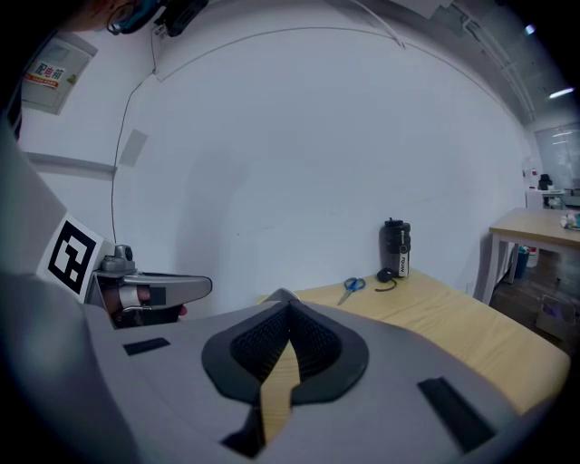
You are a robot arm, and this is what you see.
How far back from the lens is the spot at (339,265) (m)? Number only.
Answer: 0.455
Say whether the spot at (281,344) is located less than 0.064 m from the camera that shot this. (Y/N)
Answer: N.
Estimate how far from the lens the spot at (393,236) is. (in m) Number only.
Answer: 0.373
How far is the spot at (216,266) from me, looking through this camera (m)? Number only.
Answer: 0.480
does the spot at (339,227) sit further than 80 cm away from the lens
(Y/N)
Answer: N.
